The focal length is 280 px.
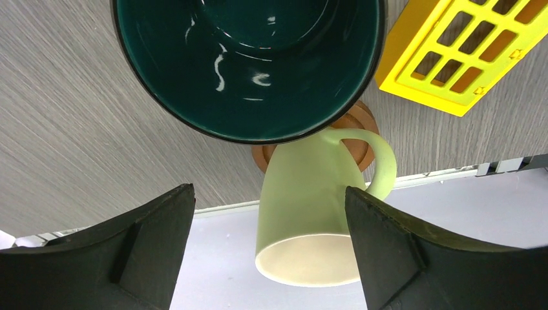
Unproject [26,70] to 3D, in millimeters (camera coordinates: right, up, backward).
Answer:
(-185, 65, -206)

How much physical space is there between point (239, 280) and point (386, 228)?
29.7 centimetres

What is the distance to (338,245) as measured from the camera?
199 mm

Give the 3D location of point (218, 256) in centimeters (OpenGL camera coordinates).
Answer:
(-7.5, -13.7, -38.1)

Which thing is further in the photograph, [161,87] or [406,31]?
[406,31]

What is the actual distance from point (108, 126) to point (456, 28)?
26.8 cm

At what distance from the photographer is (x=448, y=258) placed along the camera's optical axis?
0.062m

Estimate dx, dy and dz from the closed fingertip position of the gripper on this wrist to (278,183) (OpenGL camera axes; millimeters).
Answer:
(5, 1, -34)

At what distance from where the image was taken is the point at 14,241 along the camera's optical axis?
17.11 inches

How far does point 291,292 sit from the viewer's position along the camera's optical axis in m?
0.319

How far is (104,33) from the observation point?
184mm

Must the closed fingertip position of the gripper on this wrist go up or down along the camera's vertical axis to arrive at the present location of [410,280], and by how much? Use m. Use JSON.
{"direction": "down", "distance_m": 0.017}

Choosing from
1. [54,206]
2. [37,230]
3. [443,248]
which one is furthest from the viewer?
[37,230]

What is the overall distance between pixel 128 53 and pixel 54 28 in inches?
5.48

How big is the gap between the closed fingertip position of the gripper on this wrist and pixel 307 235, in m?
0.032

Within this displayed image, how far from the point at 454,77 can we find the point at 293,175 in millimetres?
112

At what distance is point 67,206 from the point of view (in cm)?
34.2

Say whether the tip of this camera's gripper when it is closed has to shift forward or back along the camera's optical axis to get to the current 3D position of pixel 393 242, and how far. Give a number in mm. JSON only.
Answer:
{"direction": "back", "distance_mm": 60}

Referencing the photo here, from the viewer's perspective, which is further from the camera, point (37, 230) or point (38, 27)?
point (37, 230)

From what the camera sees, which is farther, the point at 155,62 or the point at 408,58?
the point at 408,58

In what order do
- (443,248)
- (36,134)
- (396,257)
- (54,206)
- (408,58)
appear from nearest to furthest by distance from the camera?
(443,248)
(396,257)
(408,58)
(36,134)
(54,206)

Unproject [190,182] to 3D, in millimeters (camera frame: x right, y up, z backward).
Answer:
(-89, -27, -298)

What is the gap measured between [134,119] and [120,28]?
0.537ft

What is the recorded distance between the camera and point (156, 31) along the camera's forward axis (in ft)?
0.352

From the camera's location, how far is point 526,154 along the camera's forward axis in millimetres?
254

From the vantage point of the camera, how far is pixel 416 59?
156 millimetres

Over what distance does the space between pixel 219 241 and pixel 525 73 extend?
37.2 centimetres
